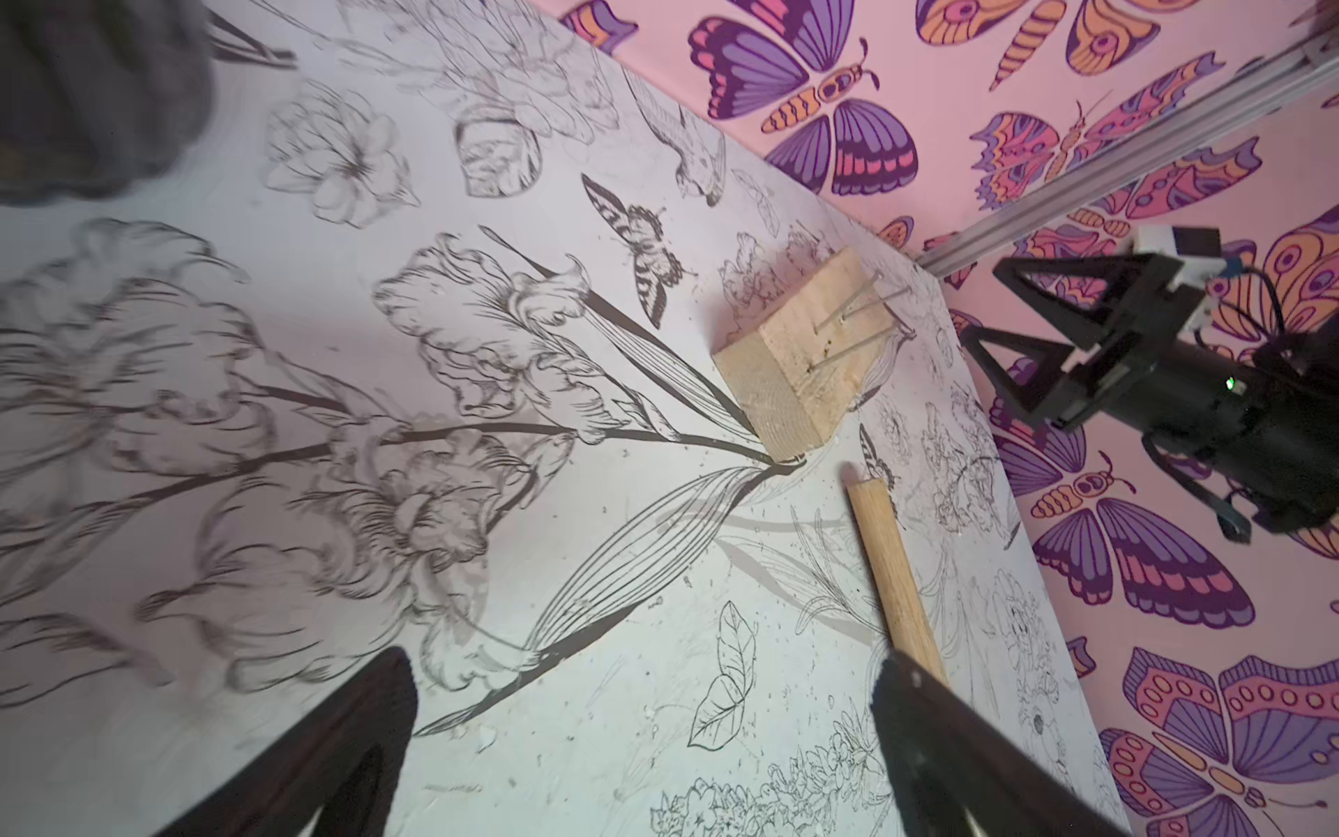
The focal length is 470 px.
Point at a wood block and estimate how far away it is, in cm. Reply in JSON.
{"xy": [797, 399], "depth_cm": 29.1}
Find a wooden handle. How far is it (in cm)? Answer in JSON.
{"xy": [876, 518], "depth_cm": 33.9}
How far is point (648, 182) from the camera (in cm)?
32.6
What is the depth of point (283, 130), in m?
0.18
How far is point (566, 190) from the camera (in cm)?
27.3
